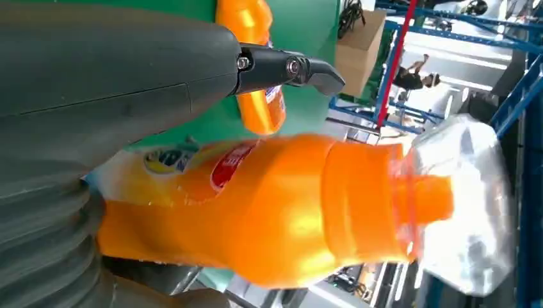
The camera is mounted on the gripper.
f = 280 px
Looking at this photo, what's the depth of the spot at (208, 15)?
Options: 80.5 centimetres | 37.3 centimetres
37.3 centimetres
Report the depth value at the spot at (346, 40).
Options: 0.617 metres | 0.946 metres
0.946 metres
